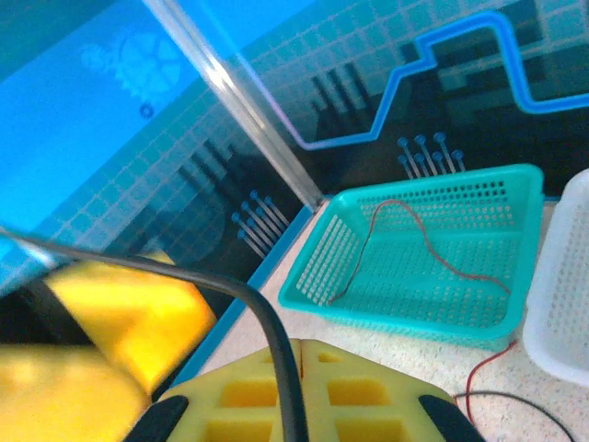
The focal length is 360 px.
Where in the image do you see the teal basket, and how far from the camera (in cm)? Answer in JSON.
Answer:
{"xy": [396, 308], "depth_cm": 56.3}

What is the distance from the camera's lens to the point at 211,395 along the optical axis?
0.213ft

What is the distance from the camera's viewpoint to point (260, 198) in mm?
895

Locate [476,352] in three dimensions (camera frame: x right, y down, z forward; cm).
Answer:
(22.8, 16.1, 45.1)

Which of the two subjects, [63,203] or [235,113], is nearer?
[63,203]

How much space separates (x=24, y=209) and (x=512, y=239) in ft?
2.58

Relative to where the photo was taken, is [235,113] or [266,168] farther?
[266,168]

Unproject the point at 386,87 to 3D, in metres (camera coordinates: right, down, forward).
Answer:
(0.150, -0.225, 0.590)

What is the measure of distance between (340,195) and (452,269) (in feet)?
0.79

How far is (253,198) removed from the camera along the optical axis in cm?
88.2

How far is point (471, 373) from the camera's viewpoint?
0.44 meters

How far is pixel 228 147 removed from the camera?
832 mm

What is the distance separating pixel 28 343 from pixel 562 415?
1.508ft

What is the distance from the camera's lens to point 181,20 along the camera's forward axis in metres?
0.72

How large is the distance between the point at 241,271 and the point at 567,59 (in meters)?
0.71

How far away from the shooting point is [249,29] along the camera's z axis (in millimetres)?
667

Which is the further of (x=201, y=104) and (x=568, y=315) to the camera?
(x=201, y=104)

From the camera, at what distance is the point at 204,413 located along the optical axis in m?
0.06

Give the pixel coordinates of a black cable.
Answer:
(290,397)
